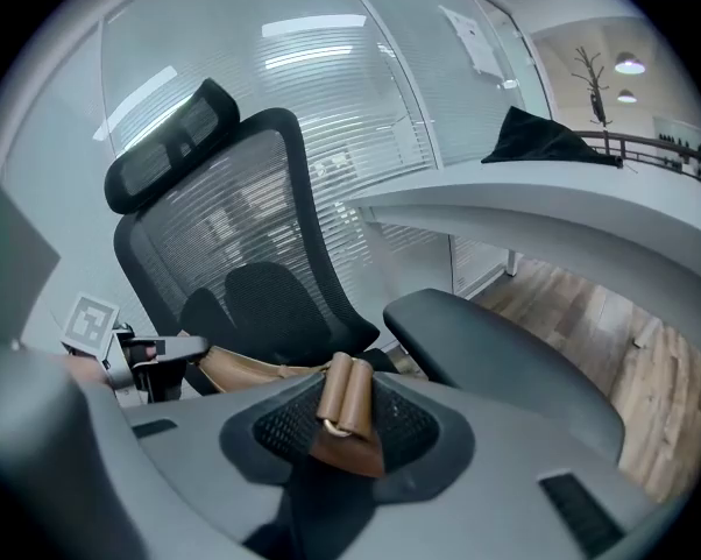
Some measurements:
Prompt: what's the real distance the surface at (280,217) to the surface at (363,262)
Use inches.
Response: 15.3

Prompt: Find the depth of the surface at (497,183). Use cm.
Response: 11.7

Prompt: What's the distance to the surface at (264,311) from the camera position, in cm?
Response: 31.3

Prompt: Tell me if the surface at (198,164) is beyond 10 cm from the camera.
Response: yep

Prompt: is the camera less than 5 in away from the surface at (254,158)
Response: nope

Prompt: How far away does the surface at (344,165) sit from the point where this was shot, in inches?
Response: 20.3

